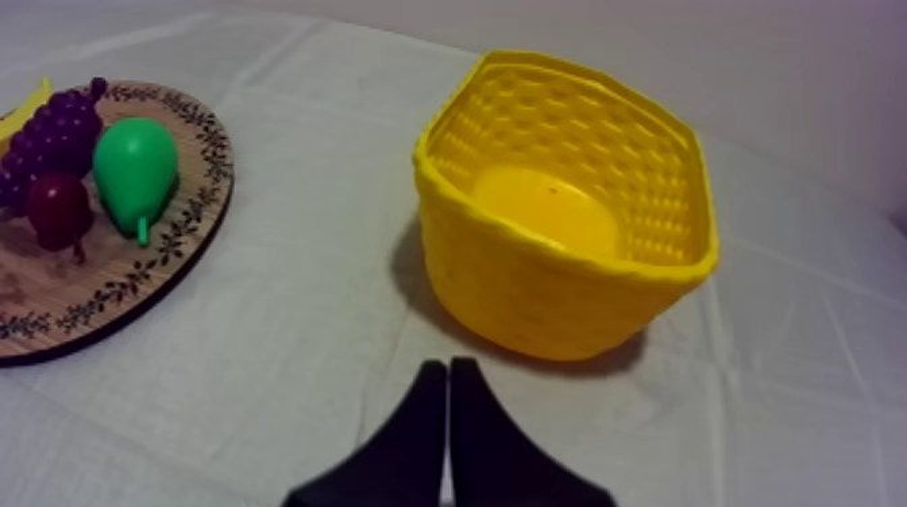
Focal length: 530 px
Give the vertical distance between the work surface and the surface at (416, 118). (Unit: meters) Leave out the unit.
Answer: 0.000
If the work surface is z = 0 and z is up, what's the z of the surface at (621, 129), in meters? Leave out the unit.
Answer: 0.071
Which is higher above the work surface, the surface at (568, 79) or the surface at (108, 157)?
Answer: surface at (568, 79)
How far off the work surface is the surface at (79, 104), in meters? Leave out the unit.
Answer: 0.051
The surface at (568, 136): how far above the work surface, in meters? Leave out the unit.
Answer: 0.044
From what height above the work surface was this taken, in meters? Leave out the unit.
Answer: 0.266
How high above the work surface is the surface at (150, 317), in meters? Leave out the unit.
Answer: 0.000
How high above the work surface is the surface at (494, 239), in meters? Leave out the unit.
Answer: 0.097
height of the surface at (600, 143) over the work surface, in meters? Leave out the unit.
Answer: 0.050
